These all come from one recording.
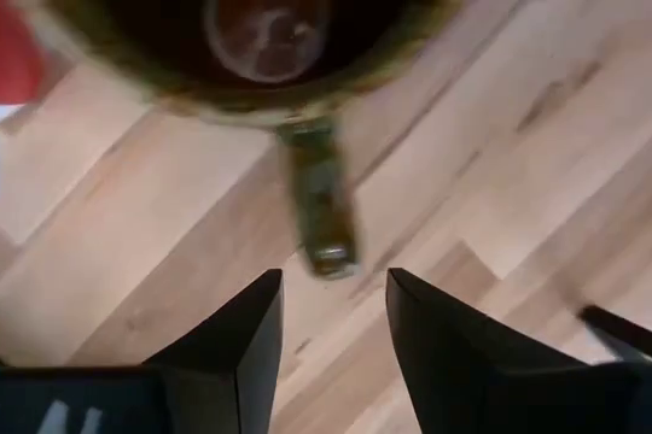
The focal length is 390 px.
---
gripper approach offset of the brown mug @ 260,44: 100 mm
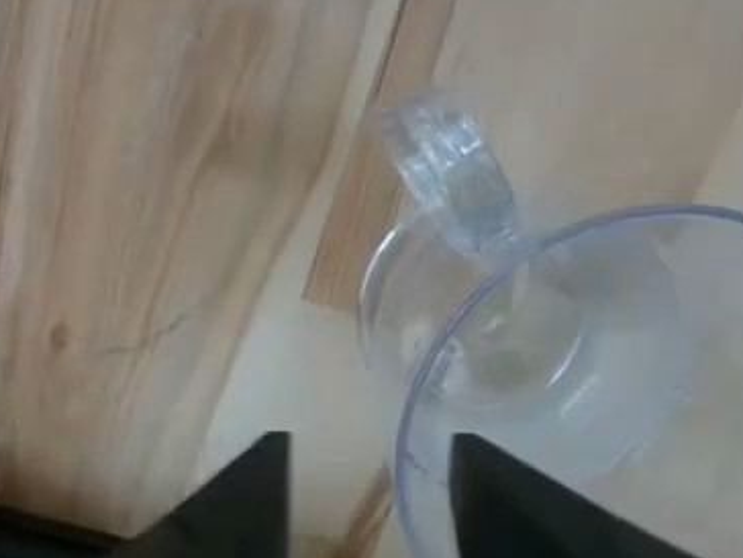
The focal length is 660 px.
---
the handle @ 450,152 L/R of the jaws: right
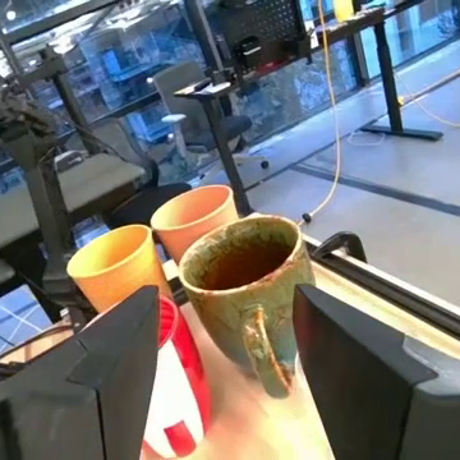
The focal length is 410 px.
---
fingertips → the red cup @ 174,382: 199 mm
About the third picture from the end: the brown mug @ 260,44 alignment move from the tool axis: 31 mm left; 68 mm up
